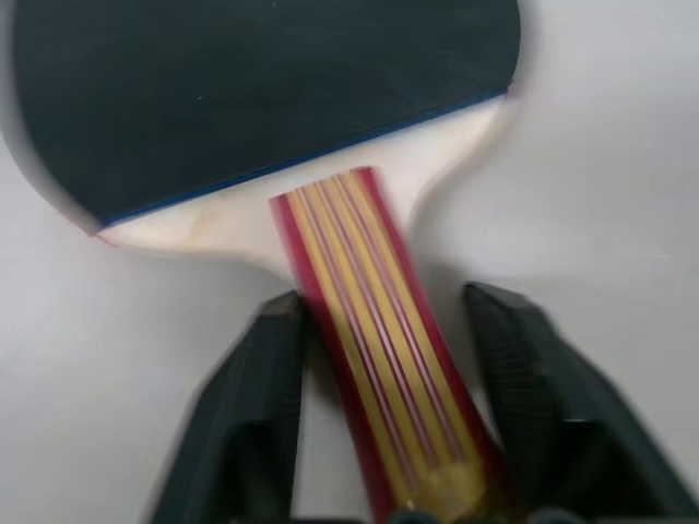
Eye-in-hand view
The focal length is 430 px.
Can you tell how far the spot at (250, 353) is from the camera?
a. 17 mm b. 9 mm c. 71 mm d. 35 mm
c. 71 mm
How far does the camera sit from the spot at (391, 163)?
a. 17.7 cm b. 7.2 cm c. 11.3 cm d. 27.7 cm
c. 11.3 cm
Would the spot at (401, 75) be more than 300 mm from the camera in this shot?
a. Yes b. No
b. No
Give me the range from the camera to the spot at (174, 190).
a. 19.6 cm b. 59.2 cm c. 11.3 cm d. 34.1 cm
c. 11.3 cm
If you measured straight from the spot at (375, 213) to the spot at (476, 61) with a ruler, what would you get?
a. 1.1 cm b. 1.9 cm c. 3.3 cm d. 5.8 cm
d. 5.8 cm
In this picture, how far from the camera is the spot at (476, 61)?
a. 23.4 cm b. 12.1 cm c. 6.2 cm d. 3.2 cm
b. 12.1 cm
